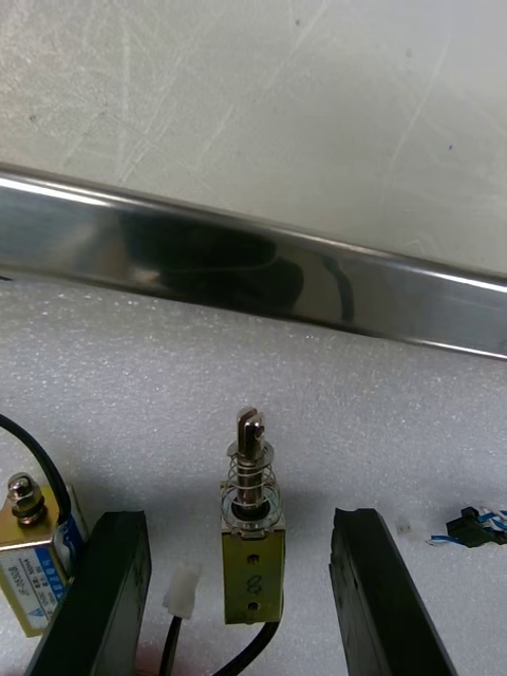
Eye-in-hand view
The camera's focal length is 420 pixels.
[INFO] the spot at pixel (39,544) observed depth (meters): 0.08
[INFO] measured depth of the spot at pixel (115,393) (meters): 0.09
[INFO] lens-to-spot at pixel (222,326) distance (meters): 0.09
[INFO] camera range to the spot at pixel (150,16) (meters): 0.07
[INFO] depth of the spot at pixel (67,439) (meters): 0.09
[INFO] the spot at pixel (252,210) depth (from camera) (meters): 0.08
